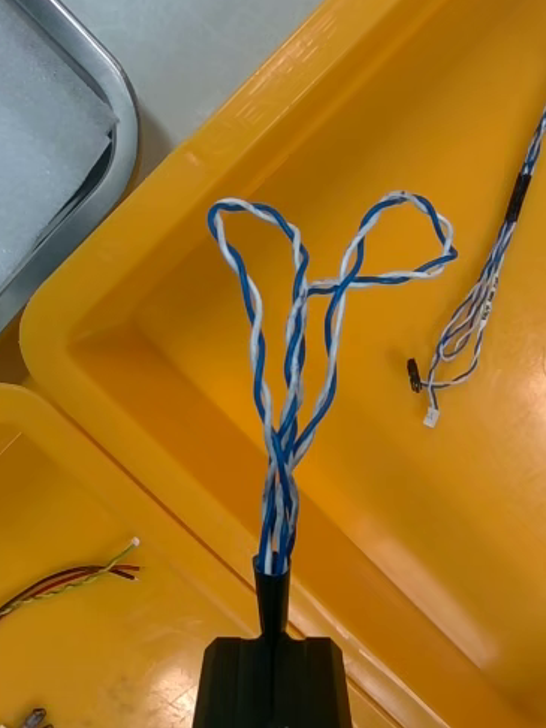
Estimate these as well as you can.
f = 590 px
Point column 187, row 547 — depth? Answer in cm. 21.3 centimeters
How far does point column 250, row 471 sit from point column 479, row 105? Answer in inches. 6.9 inches
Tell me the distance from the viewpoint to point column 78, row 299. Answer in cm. 19.2 centimeters
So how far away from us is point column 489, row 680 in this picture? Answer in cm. 29.8 centimeters
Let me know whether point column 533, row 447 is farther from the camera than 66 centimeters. nope
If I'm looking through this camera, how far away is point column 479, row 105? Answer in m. 0.236 meters
